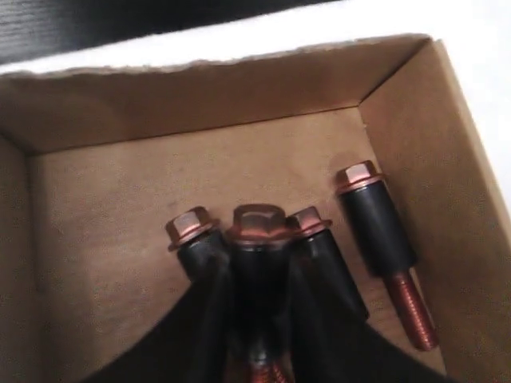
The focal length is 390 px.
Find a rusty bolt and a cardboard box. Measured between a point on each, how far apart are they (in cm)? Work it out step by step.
Rusty bolt: at (188, 225), depth ≈ 14.5 cm
Cardboard box: at (91, 193), depth ≈ 15.2 cm
Offset in the image plane ≈ 4.0 cm
Depth offset = 15.2 - 14.5 = 0.7 cm
Distance = √(offset in the image plane² + depth offset²) = √(4.0² + 0.7²) = 4.1 cm
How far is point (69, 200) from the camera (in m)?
0.150
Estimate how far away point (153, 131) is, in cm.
15.8
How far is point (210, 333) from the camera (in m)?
0.077
